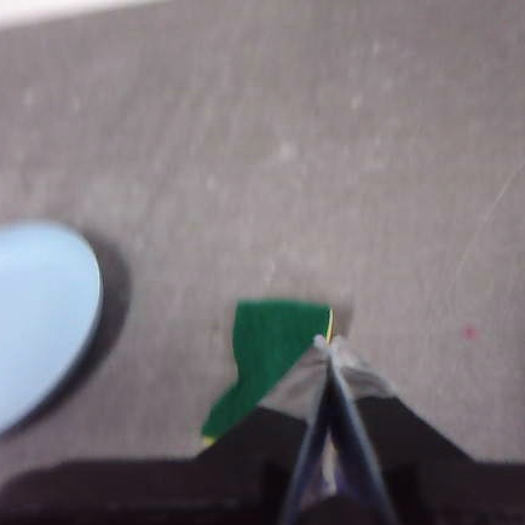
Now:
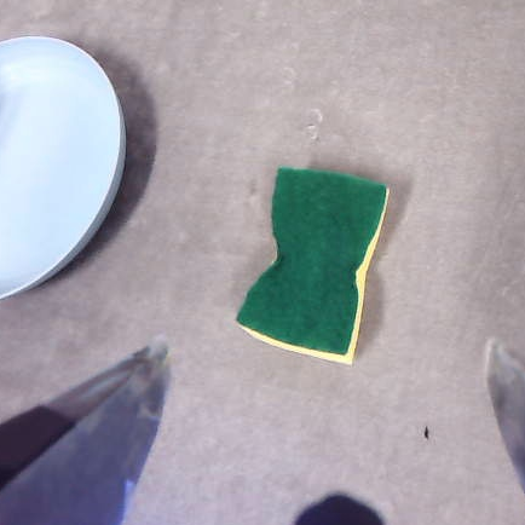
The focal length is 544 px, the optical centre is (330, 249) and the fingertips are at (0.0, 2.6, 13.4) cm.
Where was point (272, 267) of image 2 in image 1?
[234, 387]
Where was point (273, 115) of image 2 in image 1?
[234, 271]
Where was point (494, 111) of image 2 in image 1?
[412, 252]
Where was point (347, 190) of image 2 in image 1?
[298, 312]
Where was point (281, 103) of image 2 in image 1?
[240, 261]
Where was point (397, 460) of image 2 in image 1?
out of view
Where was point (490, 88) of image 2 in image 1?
[407, 236]
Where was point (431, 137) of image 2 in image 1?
[365, 274]
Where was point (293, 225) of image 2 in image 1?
[252, 348]
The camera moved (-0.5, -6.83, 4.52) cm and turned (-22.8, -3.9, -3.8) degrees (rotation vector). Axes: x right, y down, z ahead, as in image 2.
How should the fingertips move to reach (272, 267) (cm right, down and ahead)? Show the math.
In image 1: (234, 387)
Lens distortion: small
Without the rotation = (234, 387) rotated by (22.8, 3.9, 3.8) degrees = (272, 162)
Shift in y = 162 - 267 = -105 px
Pixels from centre = 162 - 249 = -87 px
Depth = (focal length · move down - pixels from centre · move ahead) / shift = (544 · (-6.83) - (-87) · 4.52) / (-105) = (-3715.52 - (-393.24)) / (-105) = -3322.28 / (-105) = 31.6 cm
Right of the camera = (x - centre x) · depth / focal length = (272 - 330) · 31.6 / 544 = -3.4 cm
Down from the camera = (y - centre y) · depth / focal length = (267 - 249) · 31.6 / 544 = 1.0 cm
From the fingertips = (right, down, depth) - fingertips = (-3.4, 1.0, 31.6) - (0.0, 2.6, 13.4) = (-3.4, -1.6, 18.2) cm
Is that point where the fingertips would close? no
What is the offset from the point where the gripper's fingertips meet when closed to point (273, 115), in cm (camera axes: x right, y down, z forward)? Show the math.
In image 1: (234, 271)
Lens distortion: small
Without the rotation = (234, 271) rotated by (22.8, 3.9, 3.8) degrees = (273, 41)
Shift in y = 41 - 115 = -74 px
Pixels from centre = 41 - 249 = -208 px
Depth = (focal length · move down - pixels from centre · move ahead) / shift = (544 · (-6.83) - (-208) · 4.52) / (-74) = (-3715.52 - (-940.16)) / (-74) = -2775.36 / (-74) = 37.5 cm
Right of the camera = (x - centre x) · depth / focal length = (273 - 330) · 37.5 / 544 = -3.9 cm
Down from the camera = (y - centre y) · depth / focal length = (115 - 249) · 37.5 / 544 = -9.2 cm
From the fingertips = (right, down, depth) - fingertips = (-3.9, -9.2, 37.5) - (0.0, 2.6, 13.4) = (-3.9, -11.8, 24.1) cm
Is that point where the fingertips would close? no
